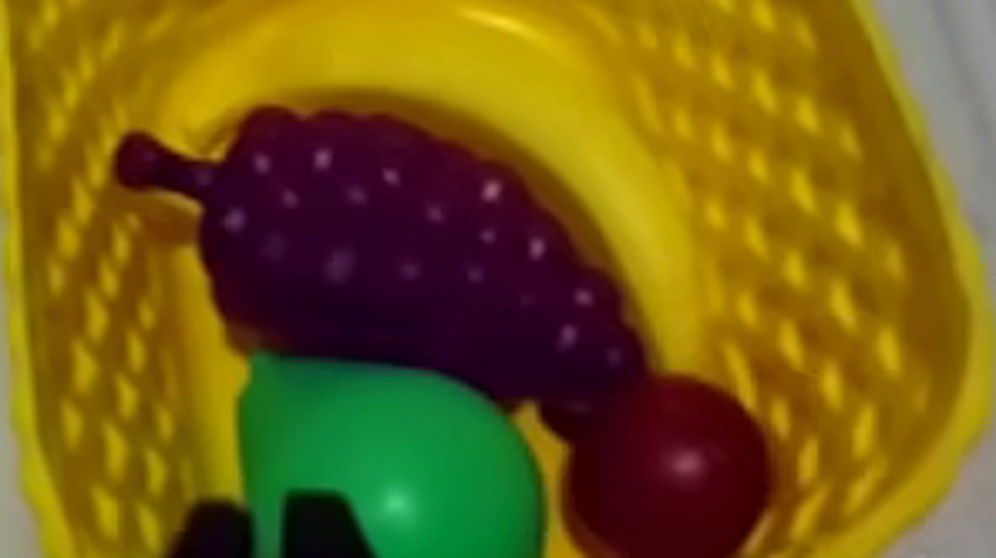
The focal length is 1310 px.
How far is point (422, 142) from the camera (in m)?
0.291
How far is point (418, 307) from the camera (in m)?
0.277
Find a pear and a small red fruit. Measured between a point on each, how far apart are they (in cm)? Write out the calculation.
Pear: at (422, 499), depth: about 25.5 cm
Small red fruit: at (671, 472), depth: about 27.1 cm
Difference across the image: about 5.5 cm
Depth difference = 27.1 - 25.5 = 1.6 cm
Total distance = sqrt(difference across the image^2 + depth difference^2) = sqrt(5.5^2 + 1.6^2) = 5.7 cm
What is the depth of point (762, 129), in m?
0.294
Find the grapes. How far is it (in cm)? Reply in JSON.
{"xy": [408, 250], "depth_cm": 27.8}
